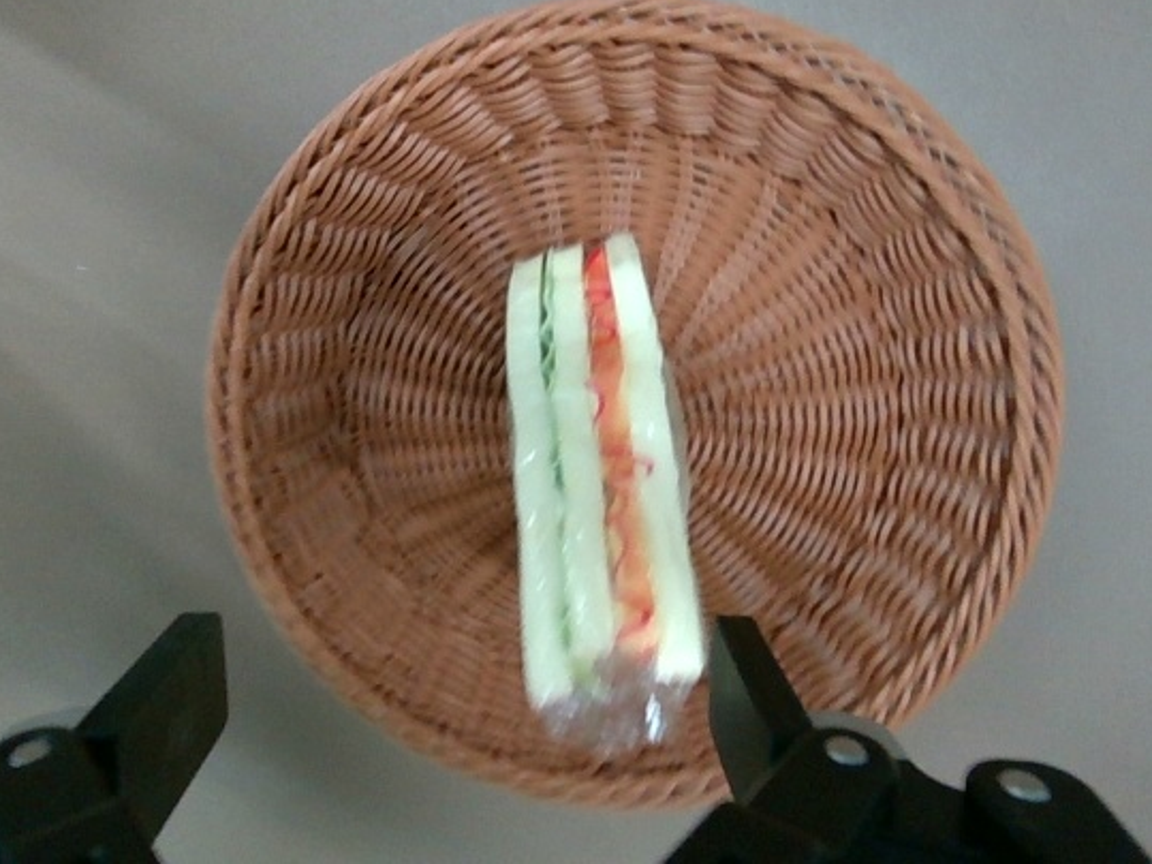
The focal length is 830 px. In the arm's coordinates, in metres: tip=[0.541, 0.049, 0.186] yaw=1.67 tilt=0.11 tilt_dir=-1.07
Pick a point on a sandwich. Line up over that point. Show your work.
Sandwich: at (601, 480)
Where the gripper would land: (526, 470)
Offset right in the image ≈ 0.023 m
Offset up in the image ≈ 0.000 m
Image right, in the arm's axes = (cos(yaw), sin(yaw)) = (cos(1.67), sin(1.67)) = (-0.099, 0.995)
Image up, in the arm's axes = (-sin(yaw), cos(yaw)) = (-0.995, -0.099)
Move = offset right × image right + offset up × image up = 0.023 × (-0.099, 0.995) + 0.000 × (-0.995, -0.099) = (-0.002, 0.023) m
Target = tip + move = (0.541, 0.049) + (-0.002, 0.023) = (0.539, 0.072) m
Distance to move = √((-0.002)² + 0.023²) = 0.023 m
Lined up before moving (within 0.02 m)? 0.023 ≥ 0.02, so no
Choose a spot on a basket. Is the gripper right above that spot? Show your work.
Basket: at (383, 221)
Where the gripper would land: (526, 470)
Offset right in the image ≈ -0.060 m
Offset up in the image ≈ 0.072 m
Image right, in the arm's axes = (cos(yaw), sin(yaw)) = (cos(1.67), sin(1.67)) = (-0.099, 0.995)
Image up, in the arm's axes = (-sin(yaw), cos(yaw)) = (-0.995, -0.099)
Move = offset right × image right + offset up × image up = -0.060 × (-0.099, 0.995) + 0.072 × (-0.995, -0.099) = (-0.066, -0.067) m
Target = tip + move = (0.541, 0.049) + (-0.066, -0.067) = (0.475, -0.018) m
Distance to move = √((-0.066)² + (-0.067)²) = 0.094 m
Lined up (within 0.02 m)? 0.094 ≥ 0.02, so no
